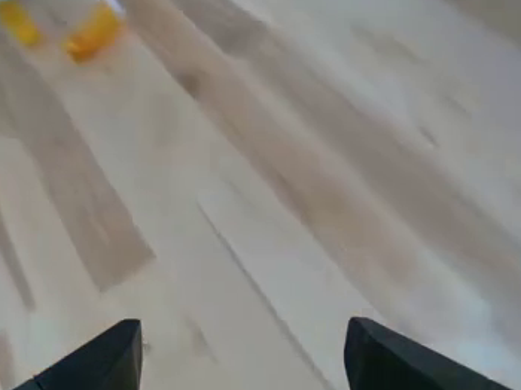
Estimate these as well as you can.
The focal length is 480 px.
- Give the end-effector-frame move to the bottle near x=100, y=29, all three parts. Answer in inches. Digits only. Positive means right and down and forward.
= -4.0, -3.8, 14.8
